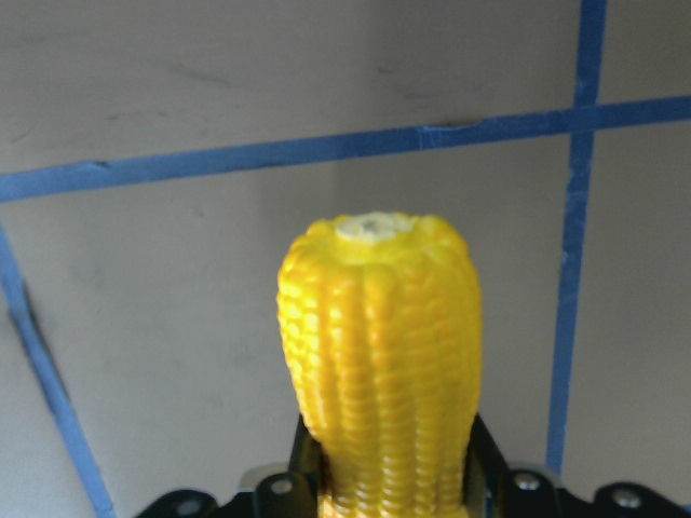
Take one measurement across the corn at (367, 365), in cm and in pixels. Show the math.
Physical size ≈ 5.0 cm
Edges: (287, 365), (481, 365)
Apparent size = 481 - 287 = 194 px
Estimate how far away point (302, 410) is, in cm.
13.5
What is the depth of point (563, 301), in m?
0.229
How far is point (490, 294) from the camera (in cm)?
22.4
